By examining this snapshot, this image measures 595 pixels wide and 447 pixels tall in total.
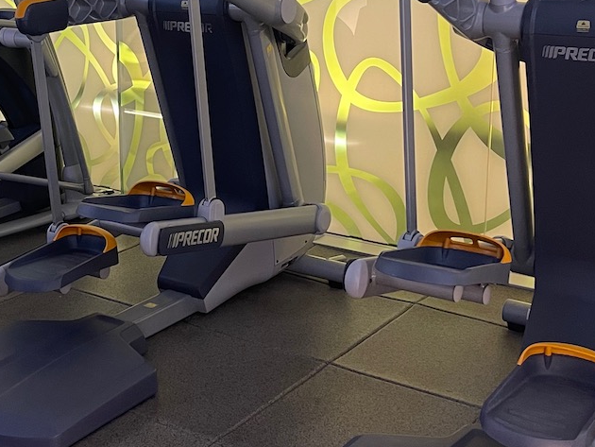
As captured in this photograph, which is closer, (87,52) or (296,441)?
(296,441)

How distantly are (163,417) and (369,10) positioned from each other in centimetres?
196

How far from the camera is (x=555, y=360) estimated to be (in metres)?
2.61

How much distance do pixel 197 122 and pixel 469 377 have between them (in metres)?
1.23

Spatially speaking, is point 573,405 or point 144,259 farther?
point 144,259

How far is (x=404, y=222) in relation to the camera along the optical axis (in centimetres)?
438

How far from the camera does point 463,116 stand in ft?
13.5

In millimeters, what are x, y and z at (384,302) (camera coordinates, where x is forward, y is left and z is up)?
(3991, -320, -296)

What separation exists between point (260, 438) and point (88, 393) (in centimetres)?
51

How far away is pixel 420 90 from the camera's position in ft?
13.8

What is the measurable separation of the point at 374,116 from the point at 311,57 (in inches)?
20.1

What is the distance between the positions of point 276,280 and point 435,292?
149 centimetres

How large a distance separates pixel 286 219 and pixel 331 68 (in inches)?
37.1

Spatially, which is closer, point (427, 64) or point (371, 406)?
point (371, 406)

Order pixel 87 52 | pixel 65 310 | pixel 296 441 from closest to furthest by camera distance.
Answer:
1. pixel 296 441
2. pixel 65 310
3. pixel 87 52

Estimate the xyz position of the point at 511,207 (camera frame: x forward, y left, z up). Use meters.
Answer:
(2.99, -0.59, 0.05)

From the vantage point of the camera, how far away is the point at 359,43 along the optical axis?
422cm

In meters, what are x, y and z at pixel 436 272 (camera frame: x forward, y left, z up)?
(2.71, -0.35, -0.12)

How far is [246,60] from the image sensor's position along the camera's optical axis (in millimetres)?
3485

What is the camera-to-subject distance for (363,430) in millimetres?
3021

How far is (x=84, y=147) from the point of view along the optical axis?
499 cm

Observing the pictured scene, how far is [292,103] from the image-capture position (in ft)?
12.0

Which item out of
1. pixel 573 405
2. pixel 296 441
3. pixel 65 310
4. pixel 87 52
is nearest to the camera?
pixel 573 405
